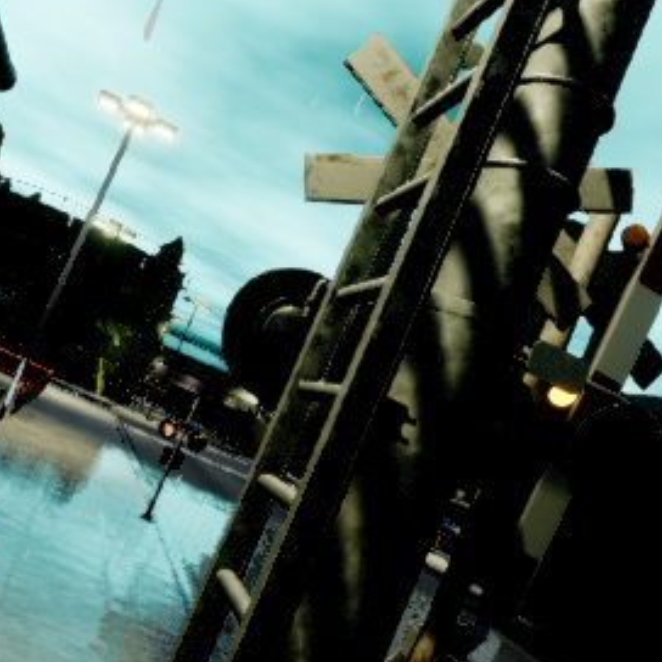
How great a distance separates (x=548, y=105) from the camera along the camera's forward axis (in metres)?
3.48

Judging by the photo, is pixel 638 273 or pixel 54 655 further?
pixel 54 655

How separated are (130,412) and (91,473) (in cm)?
4106

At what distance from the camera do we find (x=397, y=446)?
10.7ft

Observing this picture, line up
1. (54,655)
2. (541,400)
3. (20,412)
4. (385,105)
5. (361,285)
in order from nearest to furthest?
(361,285) → (385,105) → (541,400) → (54,655) → (20,412)

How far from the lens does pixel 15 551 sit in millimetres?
9712

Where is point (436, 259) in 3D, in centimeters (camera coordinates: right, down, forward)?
(38, -26, 304)

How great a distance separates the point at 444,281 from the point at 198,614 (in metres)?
1.87

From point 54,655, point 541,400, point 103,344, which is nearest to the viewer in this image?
point 541,400

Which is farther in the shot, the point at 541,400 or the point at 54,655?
the point at 54,655

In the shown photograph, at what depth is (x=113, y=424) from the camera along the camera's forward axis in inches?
1483

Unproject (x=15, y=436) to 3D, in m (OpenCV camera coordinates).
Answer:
(-8.32, 2.81, 19.49)

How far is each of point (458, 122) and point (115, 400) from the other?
63.9 m

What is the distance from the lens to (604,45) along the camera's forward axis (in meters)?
3.52

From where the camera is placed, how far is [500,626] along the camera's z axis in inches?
1101

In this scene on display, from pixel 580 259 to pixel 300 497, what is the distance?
10.3 feet

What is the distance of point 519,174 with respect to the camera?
343 cm

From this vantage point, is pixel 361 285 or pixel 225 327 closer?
pixel 361 285

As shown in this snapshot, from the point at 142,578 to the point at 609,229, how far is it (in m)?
8.73

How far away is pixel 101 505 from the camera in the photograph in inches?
610

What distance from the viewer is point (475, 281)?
11.0ft

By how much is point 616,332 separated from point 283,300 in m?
2.54

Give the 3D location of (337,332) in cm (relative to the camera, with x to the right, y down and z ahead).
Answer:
(1, 2, 374)
